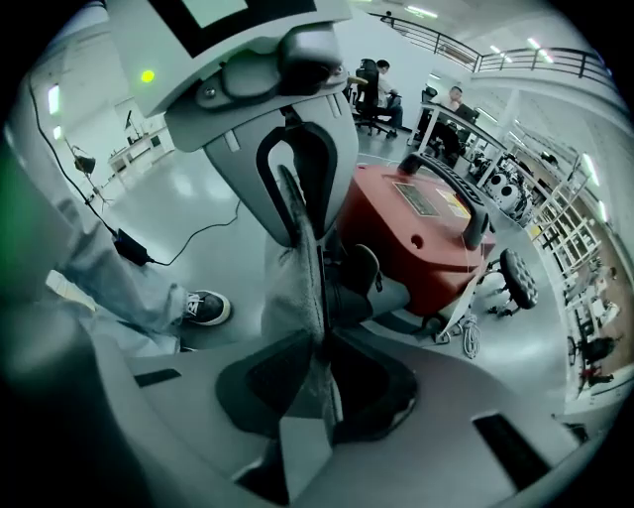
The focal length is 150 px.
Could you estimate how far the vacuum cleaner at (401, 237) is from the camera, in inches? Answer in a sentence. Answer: From the lens, the vacuum cleaner at (401, 237) is about 4.4 inches away.
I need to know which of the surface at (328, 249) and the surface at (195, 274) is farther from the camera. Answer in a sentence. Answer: Of the surface at (328, 249) and the surface at (195, 274), the camera is farther from the surface at (195, 274).
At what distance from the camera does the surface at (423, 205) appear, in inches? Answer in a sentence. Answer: The z-distance from the camera to the surface at (423, 205) is 5.6 inches.
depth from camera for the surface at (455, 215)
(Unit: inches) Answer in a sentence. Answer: The surface at (455, 215) appears at a camera distance of 5.8 inches.
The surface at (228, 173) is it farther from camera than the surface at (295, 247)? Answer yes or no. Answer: No
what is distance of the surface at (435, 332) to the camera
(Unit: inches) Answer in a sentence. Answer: As far as I can tell, the surface at (435, 332) is 6.0 inches from the camera.
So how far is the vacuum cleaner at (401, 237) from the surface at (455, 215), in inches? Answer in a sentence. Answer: Measured point to point, the vacuum cleaner at (401, 237) and the surface at (455, 215) are 4.6 inches apart.
